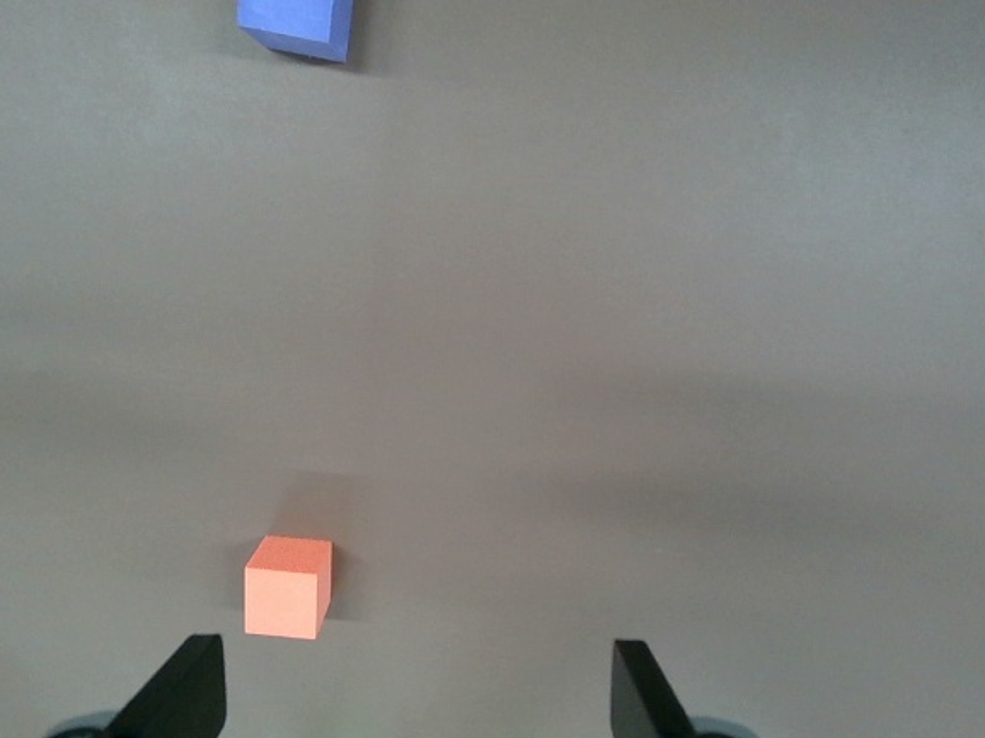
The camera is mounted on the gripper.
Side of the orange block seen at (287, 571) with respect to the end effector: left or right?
left
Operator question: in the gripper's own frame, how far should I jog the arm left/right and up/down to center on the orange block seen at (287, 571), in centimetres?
left 13.4 cm, then down 11.5 cm
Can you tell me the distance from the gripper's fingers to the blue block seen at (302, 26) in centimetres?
40.9 cm
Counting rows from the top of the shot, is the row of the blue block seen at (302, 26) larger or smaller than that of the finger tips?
smaller
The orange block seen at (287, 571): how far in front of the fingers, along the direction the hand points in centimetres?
36.8 cm
